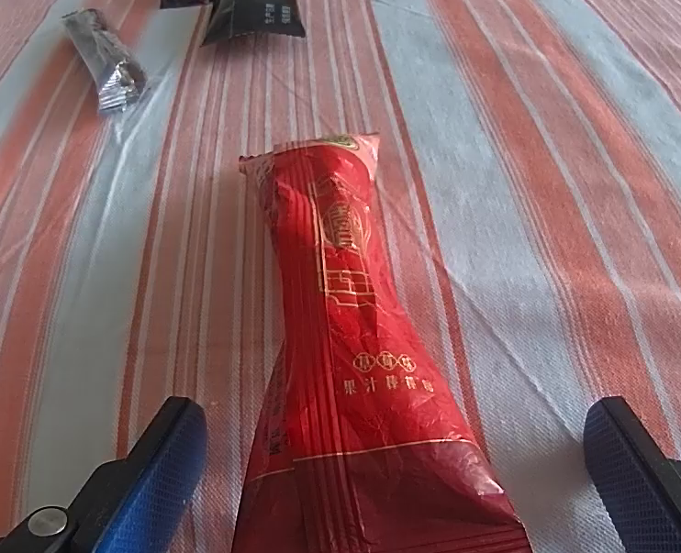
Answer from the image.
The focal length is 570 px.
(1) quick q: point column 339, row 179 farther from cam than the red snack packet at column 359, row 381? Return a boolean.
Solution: True
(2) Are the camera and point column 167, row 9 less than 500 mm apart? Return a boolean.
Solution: True
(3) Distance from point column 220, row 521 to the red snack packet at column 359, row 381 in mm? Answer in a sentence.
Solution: They're about 44 mm apart.
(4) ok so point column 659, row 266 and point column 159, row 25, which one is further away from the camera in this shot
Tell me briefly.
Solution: Probably point column 159, row 25.
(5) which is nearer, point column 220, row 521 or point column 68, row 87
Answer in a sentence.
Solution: The closer one is point column 220, row 521.
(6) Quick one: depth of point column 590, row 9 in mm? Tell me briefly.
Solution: About 223 mm from the camera.
